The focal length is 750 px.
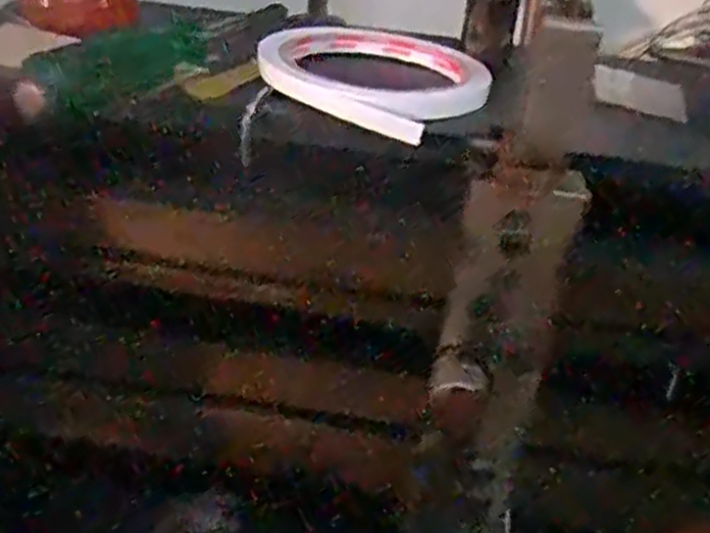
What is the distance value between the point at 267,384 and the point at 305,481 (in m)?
0.054

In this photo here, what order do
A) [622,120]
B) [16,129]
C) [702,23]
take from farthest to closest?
[702,23] → [16,129] → [622,120]

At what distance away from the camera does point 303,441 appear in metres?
0.391

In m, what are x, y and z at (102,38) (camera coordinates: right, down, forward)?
(-0.122, -0.110, 0.362)

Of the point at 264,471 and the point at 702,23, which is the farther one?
the point at 702,23

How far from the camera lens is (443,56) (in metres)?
0.348

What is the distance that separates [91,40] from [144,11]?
3.1 cm

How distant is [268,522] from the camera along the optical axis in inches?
15.14

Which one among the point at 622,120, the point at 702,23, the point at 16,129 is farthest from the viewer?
the point at 702,23

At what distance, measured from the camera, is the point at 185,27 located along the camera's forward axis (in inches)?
14.91

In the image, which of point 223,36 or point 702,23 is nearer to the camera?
point 223,36

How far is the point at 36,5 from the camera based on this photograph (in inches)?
13.97

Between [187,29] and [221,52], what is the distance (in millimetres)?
20

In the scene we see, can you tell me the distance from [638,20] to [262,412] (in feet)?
1.677

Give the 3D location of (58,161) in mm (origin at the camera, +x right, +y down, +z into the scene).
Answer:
(-143, -51, 362)

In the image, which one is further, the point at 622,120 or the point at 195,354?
the point at 195,354

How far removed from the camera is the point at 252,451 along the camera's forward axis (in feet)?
1.278

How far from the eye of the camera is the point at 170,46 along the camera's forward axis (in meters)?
0.375

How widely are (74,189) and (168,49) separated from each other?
0.083 m

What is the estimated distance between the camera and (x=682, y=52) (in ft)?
1.530

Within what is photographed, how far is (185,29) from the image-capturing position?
1.242 feet

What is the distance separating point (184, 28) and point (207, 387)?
0.184 m

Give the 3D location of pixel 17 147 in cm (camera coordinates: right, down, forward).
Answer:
(-16.0, -5.6, 35.5)
